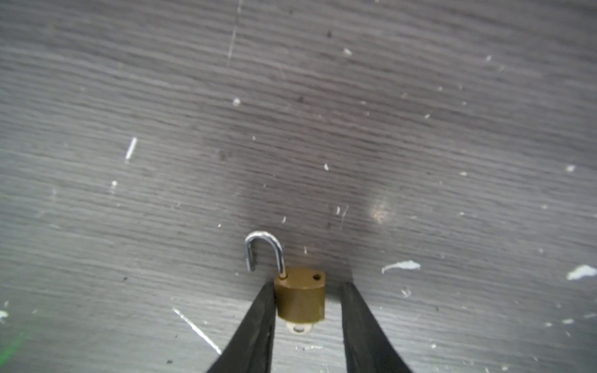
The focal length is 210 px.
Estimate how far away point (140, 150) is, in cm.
7.4
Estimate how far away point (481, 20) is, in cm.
5.8
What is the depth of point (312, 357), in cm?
11.3
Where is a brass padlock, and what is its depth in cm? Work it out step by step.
Location: (299, 284)
Endpoints: (260, 231), (319, 321)
Size in the image = √((319 − 260)² + (321 − 231)²) = 108 px
Real size ≈ 4.3 cm
Distance from the camera = focal length × real size / size in the image = 210 × 4.3 / 108 = 8.4 cm
